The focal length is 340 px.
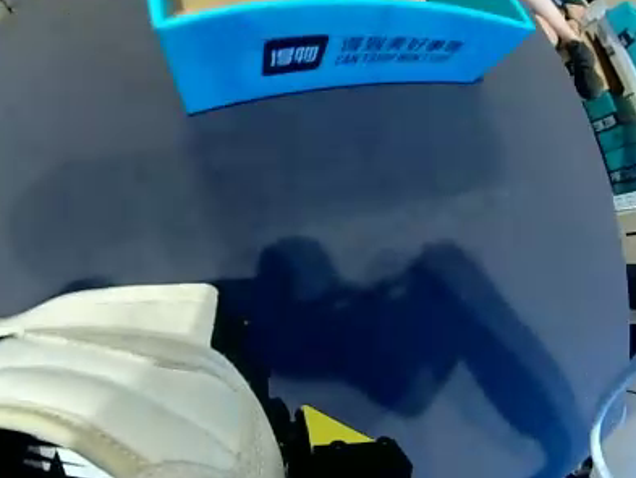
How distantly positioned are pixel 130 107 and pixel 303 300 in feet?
0.90

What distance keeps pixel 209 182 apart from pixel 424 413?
33.3 centimetres

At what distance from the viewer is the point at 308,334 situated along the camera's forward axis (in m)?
0.31

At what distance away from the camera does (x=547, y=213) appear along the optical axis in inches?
15.86

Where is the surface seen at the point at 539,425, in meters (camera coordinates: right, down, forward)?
(0.337, 0.250, 0.365)

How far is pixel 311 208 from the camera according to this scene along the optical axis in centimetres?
33.1

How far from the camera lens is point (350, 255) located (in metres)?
0.33

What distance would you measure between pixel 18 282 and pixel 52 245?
0.06 meters

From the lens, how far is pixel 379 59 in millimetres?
309

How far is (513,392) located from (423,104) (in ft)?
1.23

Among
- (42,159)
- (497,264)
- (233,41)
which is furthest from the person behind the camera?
(497,264)

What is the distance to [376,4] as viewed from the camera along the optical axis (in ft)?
0.72

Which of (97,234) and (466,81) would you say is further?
(466,81)

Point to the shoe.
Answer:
(57, 404)

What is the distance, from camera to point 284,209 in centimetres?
32.5

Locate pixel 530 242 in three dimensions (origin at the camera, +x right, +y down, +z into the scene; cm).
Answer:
(28.1, -0.5, 38.8)

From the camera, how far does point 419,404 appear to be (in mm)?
329

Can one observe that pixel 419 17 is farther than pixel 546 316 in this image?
No
